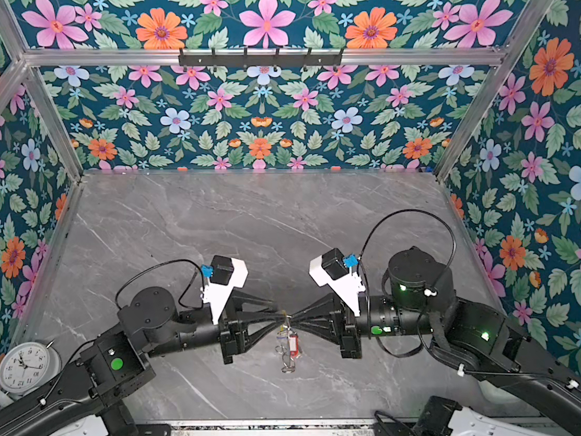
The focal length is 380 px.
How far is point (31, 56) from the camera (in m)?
0.953
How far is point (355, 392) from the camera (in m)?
0.824
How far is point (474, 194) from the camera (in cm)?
111.4
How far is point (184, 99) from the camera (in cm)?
106.5
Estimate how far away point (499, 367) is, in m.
0.445
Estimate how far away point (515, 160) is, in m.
0.952
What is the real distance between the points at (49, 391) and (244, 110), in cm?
84.2
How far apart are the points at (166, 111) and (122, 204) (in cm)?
30.7
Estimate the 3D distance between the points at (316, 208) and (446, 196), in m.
0.446
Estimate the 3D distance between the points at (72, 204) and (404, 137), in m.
1.046
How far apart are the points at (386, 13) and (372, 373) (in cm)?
81.8
